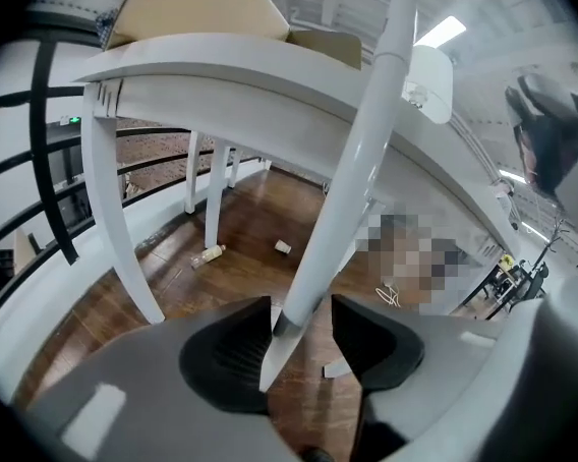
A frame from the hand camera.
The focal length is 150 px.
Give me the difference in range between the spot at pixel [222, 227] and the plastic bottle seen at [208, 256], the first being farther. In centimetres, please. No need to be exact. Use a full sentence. In this image, the spot at pixel [222, 227] is behind the plastic bottle seen at [208, 256] by roughly 28 cm.
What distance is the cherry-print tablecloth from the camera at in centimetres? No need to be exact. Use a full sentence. I'd need a view that shows the cherry-print tablecloth, and this one doesn't.
